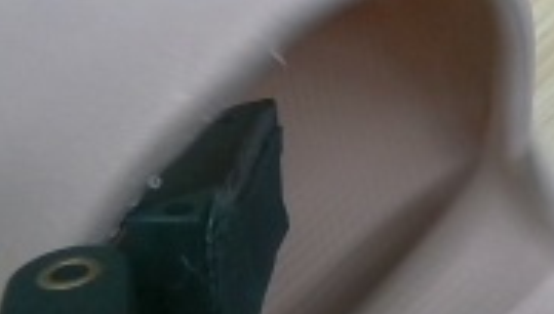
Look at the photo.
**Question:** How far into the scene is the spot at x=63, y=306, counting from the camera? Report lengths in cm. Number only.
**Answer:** 7

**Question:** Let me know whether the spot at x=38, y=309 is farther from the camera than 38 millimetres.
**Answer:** yes

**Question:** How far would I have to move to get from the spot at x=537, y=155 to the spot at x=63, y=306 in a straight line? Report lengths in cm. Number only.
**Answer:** 12

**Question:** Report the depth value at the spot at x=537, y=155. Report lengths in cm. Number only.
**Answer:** 15

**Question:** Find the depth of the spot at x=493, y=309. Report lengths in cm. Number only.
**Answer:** 15

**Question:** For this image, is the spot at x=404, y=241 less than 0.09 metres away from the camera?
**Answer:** no

